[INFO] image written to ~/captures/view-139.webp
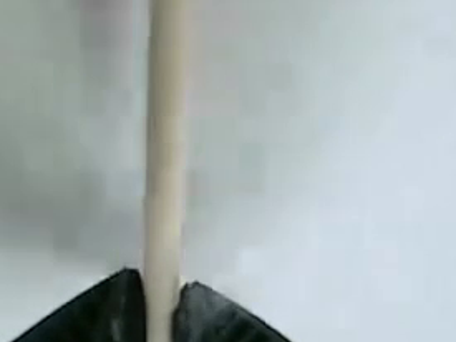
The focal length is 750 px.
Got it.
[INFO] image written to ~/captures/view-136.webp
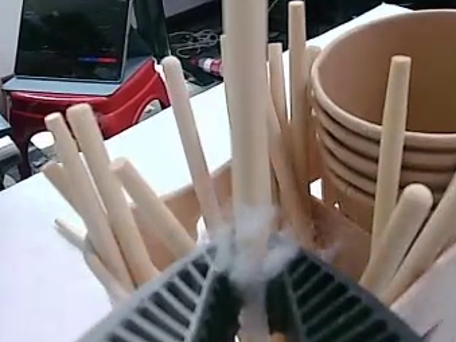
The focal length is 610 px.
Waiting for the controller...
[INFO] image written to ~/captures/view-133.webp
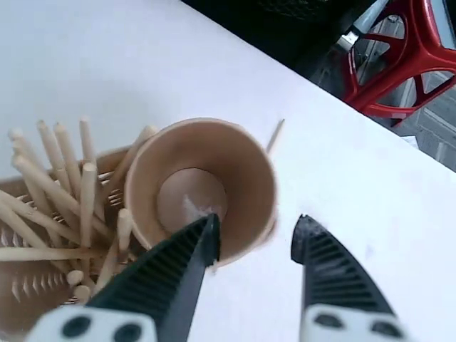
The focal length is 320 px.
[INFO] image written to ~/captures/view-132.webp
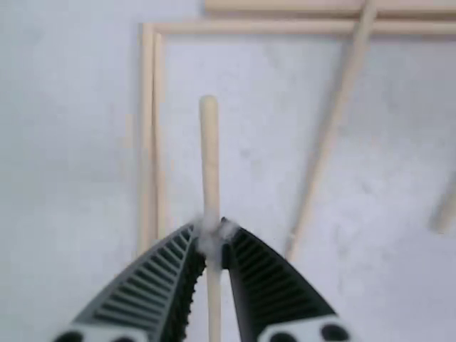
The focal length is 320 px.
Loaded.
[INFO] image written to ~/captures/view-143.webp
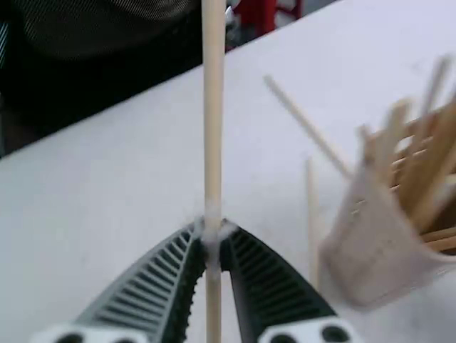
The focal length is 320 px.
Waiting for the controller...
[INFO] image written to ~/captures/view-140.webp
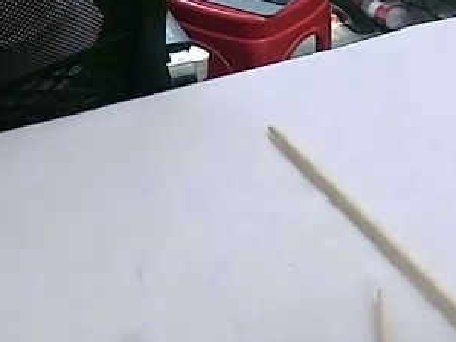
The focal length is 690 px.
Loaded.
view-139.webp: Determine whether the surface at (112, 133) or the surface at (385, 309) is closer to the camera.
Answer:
The surface at (112, 133).
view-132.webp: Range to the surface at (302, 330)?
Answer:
Roughly 7.6 cm.
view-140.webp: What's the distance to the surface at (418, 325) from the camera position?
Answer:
Roughly 29.7 cm.
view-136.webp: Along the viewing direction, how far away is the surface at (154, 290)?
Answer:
Roughly 11.0 cm.
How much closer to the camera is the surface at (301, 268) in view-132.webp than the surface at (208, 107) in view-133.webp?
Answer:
15.5 cm.
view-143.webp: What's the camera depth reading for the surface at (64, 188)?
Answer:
Roughly 39.0 cm.
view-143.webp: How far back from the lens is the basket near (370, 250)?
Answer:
Roughly 21.0 cm.
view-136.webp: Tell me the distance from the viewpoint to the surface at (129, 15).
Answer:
Roughly 135.3 cm.
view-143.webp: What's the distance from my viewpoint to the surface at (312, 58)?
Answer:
Roughly 43.7 cm.
